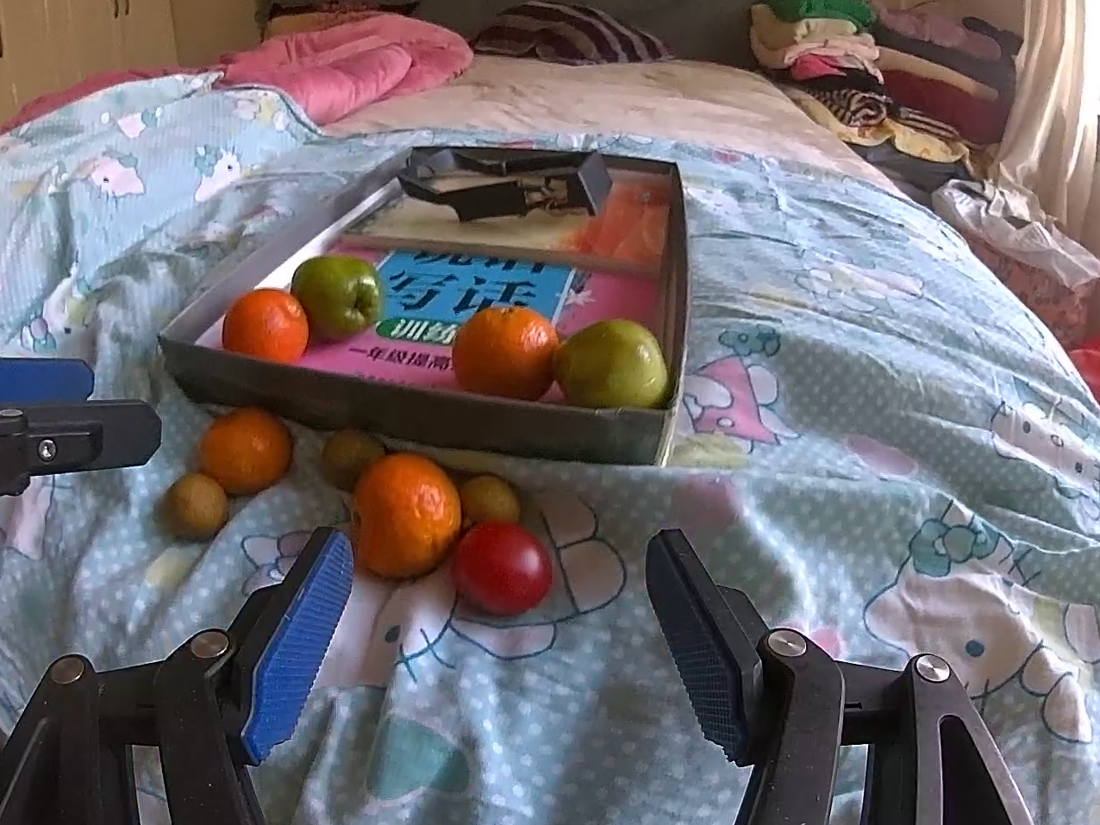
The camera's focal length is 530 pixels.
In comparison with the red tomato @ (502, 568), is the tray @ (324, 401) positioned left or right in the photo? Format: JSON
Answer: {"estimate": "left"}
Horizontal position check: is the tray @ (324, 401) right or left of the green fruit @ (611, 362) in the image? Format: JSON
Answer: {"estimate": "left"}
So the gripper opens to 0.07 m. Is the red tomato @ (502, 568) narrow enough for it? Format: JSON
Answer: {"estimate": true}
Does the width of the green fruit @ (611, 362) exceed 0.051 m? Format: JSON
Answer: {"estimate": false}
